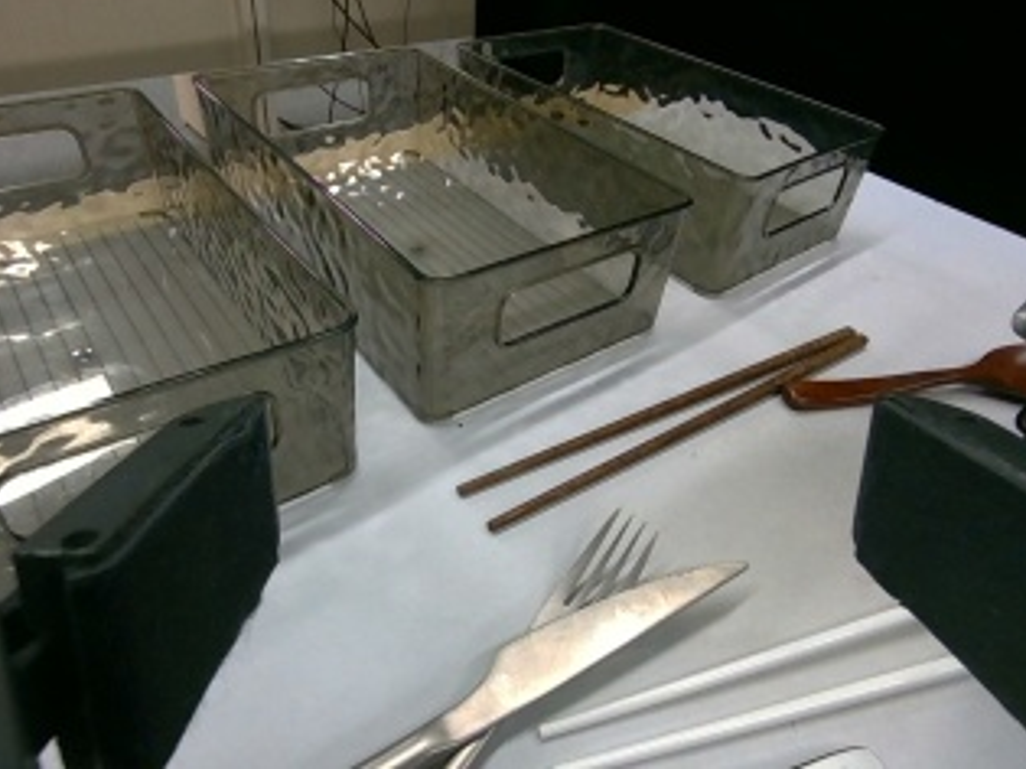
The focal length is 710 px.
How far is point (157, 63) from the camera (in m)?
1.247
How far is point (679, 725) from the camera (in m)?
0.223
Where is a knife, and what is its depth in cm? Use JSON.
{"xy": [542, 659], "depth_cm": 22.6}
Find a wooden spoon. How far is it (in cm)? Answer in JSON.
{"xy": [1011, 369], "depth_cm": 36.1}
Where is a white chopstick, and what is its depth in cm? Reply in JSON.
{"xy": [838, 633], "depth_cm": 25.4}
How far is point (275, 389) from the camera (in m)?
0.234
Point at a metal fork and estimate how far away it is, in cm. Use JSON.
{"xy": [600, 575], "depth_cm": 26.1}
